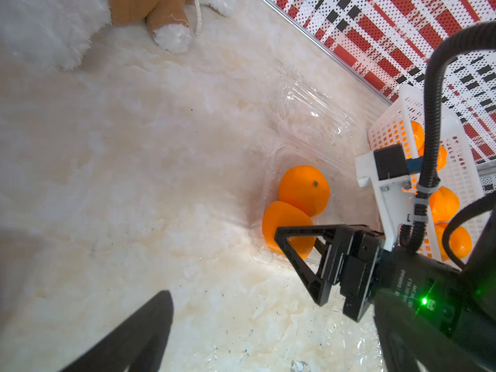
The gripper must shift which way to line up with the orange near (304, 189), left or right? right
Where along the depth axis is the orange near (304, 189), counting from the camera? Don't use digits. two hundred eighty-two millimetres
